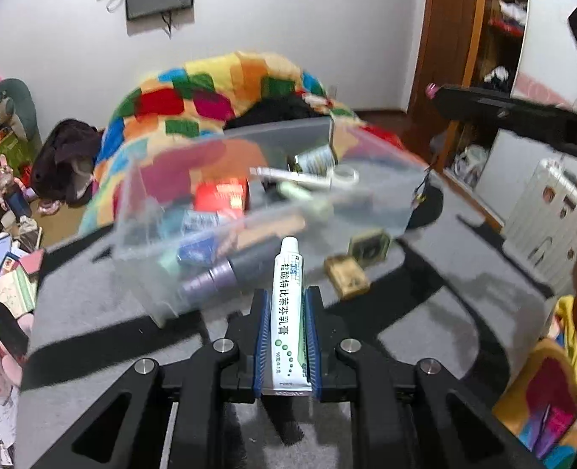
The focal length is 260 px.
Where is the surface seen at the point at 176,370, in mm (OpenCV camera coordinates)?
(-36, 44, 70)

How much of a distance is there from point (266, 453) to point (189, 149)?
0.910 feet

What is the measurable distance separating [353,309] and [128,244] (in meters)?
0.163

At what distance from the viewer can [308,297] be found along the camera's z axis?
11.1 centimetres

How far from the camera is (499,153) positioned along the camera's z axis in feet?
3.201

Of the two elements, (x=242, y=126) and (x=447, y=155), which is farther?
(x=447, y=155)

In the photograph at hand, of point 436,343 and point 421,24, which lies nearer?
point 436,343

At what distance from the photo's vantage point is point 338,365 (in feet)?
0.240

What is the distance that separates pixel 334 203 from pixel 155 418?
6.38 inches

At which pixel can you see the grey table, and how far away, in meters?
(437, 317), 0.176 meters

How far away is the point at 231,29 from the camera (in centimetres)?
124.2

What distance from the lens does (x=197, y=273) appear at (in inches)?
6.37

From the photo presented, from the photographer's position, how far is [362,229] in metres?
0.215

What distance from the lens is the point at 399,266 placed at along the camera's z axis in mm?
220

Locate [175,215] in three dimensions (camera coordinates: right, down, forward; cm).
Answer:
(-10.9, -1.8, 23.4)

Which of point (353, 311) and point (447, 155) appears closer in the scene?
point (353, 311)

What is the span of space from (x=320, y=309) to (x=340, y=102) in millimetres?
2259

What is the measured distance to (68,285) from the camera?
185 mm
